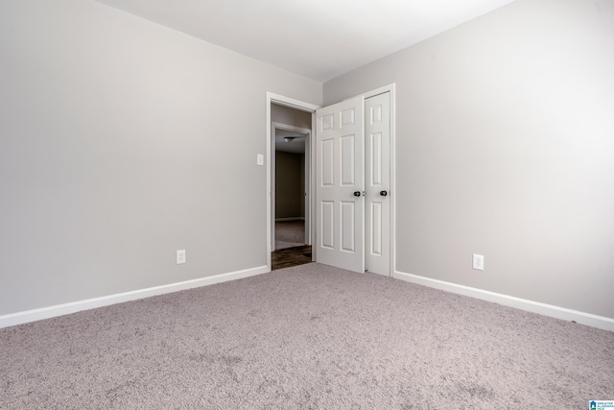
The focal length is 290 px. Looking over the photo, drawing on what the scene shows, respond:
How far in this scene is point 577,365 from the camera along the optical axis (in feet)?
5.03

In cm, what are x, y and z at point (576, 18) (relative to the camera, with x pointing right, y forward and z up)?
(190, 205, 132)

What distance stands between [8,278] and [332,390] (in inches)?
91.1

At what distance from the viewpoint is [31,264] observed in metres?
2.09

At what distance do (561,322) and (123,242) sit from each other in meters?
3.44

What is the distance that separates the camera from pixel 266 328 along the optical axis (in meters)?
1.95

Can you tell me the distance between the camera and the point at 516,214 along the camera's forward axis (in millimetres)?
2348

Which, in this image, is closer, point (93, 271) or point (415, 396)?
point (415, 396)

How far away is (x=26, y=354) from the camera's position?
64.2 inches

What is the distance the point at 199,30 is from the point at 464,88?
2.52 meters

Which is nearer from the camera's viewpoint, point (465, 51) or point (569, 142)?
point (569, 142)

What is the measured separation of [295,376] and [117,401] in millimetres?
779

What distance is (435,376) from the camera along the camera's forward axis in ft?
4.67

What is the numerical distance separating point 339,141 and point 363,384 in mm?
2860

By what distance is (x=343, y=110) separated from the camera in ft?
11.9

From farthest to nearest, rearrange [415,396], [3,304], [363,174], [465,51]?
1. [363,174]
2. [465,51]
3. [3,304]
4. [415,396]

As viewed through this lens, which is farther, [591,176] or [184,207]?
[184,207]

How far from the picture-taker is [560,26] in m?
2.11

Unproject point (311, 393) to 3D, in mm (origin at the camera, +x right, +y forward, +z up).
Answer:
(19, 1305, -844)

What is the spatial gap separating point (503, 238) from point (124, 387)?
9.07 ft

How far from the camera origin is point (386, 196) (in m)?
3.29

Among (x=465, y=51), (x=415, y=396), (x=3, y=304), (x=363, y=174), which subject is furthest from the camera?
(x=363, y=174)

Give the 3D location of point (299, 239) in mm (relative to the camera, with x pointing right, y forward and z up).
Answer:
(-152, 6141, -730)
